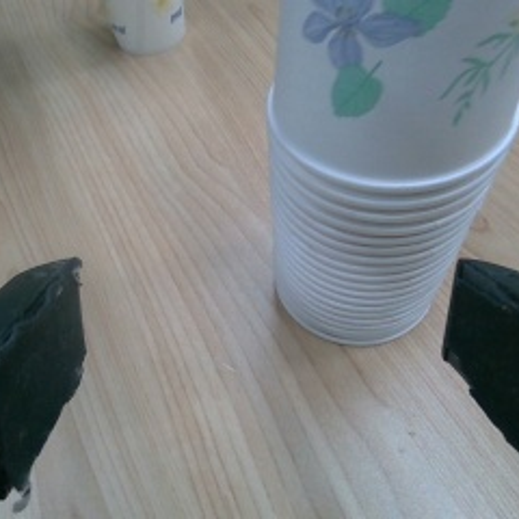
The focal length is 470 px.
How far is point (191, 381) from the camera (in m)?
0.204
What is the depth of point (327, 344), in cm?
20.5
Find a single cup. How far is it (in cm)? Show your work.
Position in the image: (143, 22)
Opposite edges: (111, 27), (184, 27)
Span in pixels = 184 - 111 = 73 px
Real span ≈ 5.2 cm
Depth = focal length × real span / span in pixels = 470 × 5.2 / 73 = 33.5 cm
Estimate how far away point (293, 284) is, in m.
0.191
